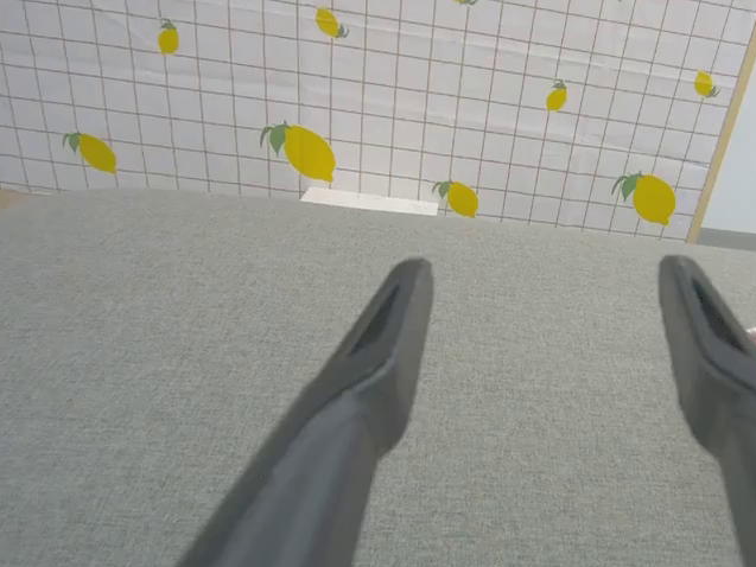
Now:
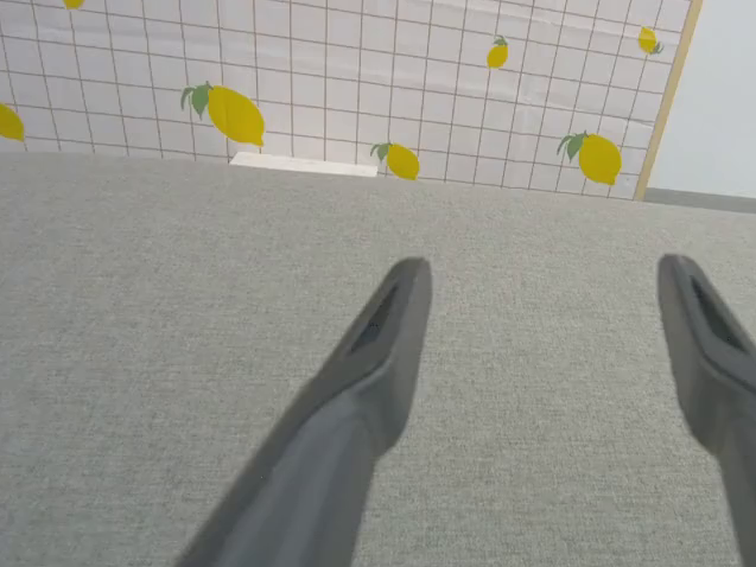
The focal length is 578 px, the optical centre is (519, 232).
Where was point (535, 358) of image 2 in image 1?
[611, 399]
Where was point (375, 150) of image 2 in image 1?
[437, 187]
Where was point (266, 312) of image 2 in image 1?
hidden
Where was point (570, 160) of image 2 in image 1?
[624, 200]
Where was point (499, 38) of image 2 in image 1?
[558, 82]
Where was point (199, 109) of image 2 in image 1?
[276, 147]
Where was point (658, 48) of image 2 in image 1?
[714, 91]
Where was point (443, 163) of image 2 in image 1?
[501, 200]
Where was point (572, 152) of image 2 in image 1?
[627, 192]
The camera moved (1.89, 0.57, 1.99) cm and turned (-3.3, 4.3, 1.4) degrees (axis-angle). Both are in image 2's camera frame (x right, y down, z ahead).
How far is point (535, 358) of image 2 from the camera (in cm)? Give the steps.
Match in image 1: (611, 399)
Lens distortion: small
Corrected for the turn = (611, 399) rotated by (3.3, -4.3, -1.4) degrees = (569, 360)
Shift in x = 569 - 535 = 34 px
Pixels from centre = 569 - 519 = 50 px
Depth = (focal length * move right - pixels from centre * move ahead) / shift = (578 * 1.89 - 50 * 1.99) / 34 = (1092.42 - 99.5) / 34 = 992.92 / 34 = 29.2 cm
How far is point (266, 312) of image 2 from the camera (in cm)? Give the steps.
Match in image 1: hidden, so can't triangulate
Estimated depth ~ 28.6 cm
